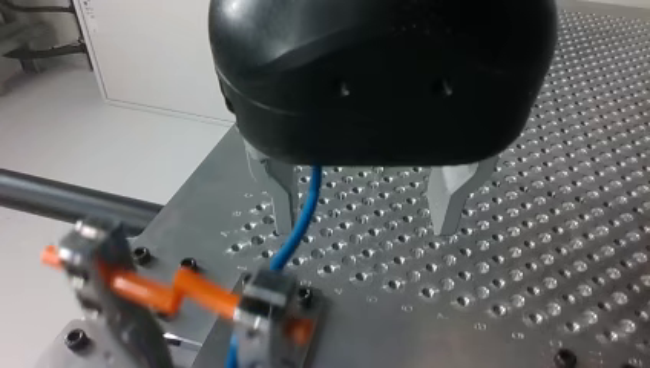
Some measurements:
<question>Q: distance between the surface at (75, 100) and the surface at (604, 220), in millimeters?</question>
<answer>1826 mm</answer>
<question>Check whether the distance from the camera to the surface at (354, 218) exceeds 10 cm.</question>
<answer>yes</answer>
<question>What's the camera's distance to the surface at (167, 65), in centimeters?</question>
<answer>154.8 cm</answer>
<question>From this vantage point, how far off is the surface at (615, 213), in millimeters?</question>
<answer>337 mm</answer>
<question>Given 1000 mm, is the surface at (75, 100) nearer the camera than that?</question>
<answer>no</answer>
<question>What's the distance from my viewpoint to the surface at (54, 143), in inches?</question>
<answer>59.7 in</answer>
